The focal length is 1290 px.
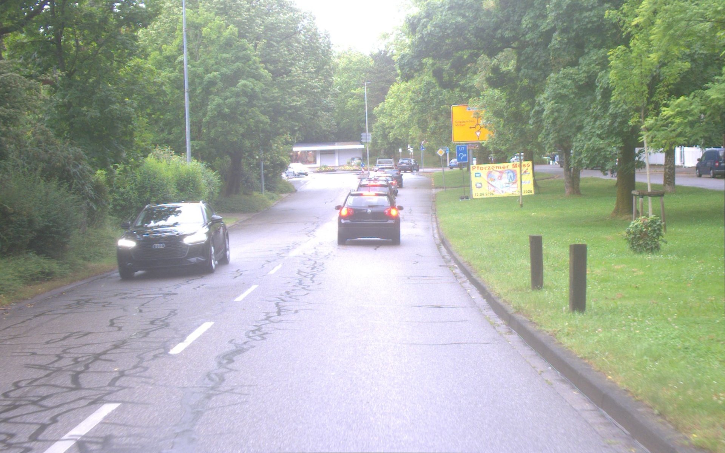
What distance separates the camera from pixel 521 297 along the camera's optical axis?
16214 mm

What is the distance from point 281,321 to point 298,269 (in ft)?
29.3

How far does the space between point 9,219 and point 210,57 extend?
104 feet

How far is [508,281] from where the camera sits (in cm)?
1892

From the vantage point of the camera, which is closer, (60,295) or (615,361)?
(615,361)

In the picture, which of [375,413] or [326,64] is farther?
[326,64]

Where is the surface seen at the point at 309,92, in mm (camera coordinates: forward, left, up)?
(62752, 2446, 6228)

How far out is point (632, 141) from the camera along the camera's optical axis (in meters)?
35.2

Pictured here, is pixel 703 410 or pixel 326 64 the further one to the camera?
pixel 326 64

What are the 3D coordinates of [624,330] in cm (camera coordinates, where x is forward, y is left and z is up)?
(1246, -255, -104)

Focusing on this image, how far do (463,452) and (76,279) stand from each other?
1816 cm

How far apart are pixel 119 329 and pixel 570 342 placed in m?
5.72

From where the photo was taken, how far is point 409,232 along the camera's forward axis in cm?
3505

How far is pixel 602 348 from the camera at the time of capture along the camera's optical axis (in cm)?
1108

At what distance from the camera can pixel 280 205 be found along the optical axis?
74.4 metres

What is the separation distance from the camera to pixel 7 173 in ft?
70.3

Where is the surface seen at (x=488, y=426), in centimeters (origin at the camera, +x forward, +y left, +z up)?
(850, -84, -134)

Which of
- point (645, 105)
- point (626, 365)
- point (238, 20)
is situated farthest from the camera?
point (238, 20)

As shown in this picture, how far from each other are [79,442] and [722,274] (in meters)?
12.8

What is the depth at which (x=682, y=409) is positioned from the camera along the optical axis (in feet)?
25.9

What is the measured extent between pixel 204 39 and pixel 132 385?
48.8m

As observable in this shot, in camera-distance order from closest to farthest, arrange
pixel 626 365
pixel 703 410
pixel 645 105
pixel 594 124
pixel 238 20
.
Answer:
1. pixel 703 410
2. pixel 626 365
3. pixel 645 105
4. pixel 594 124
5. pixel 238 20

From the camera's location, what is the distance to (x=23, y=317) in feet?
59.4
